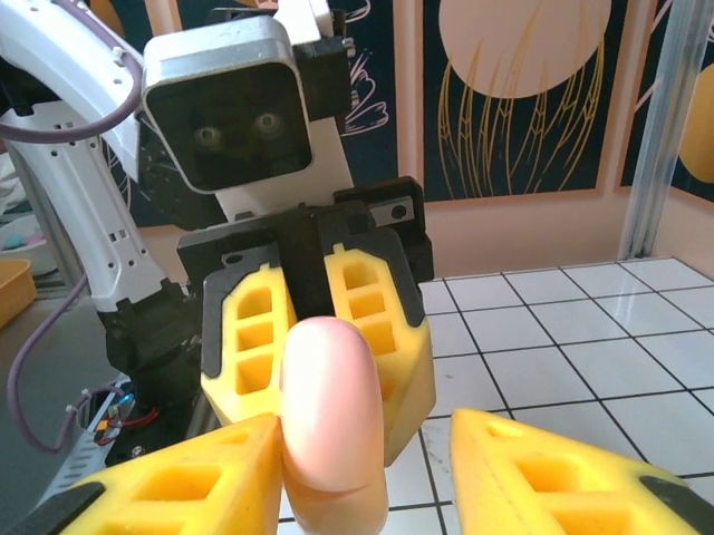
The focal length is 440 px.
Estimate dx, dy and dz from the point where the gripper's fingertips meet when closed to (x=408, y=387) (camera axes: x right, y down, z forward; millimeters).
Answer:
(12, -4, 22)

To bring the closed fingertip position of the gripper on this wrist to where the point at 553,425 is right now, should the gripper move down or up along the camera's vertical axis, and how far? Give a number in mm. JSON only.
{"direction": "down", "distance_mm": 124}

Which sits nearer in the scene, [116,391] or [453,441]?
[453,441]

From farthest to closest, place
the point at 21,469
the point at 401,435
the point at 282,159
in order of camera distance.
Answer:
1. the point at 21,469
2. the point at 282,159
3. the point at 401,435

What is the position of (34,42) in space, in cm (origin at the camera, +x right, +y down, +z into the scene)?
(-22.3, -15.8, 30.2)

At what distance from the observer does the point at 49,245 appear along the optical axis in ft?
2.409

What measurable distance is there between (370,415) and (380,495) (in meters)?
0.021

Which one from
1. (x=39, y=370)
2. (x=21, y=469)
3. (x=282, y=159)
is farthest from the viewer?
(x=39, y=370)

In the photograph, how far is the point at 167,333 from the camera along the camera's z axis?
456 millimetres

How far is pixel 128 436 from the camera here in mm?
464

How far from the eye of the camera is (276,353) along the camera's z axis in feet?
0.409

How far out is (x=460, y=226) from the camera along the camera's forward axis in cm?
79.0

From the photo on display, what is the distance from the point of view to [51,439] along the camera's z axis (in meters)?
0.486

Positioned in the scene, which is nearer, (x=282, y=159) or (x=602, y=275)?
(x=282, y=159)

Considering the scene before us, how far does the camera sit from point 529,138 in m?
0.732

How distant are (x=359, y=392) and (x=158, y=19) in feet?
2.308

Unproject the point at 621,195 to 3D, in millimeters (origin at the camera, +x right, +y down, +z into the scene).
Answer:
(478, -138, 787)

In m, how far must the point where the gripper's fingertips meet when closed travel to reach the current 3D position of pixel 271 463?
0.021

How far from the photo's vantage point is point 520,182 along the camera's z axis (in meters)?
0.763

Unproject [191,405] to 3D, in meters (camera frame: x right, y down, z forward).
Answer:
(-0.190, 0.153, 0.505)

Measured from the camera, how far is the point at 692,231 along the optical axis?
0.706 meters

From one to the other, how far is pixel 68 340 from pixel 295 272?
64.8cm

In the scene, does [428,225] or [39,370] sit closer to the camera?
[39,370]

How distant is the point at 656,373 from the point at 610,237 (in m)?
0.386

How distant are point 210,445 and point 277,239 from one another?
0.098m

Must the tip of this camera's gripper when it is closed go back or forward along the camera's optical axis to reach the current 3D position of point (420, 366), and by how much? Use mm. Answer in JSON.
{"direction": "forward", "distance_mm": 27}

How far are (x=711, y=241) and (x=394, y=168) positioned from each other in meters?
0.503
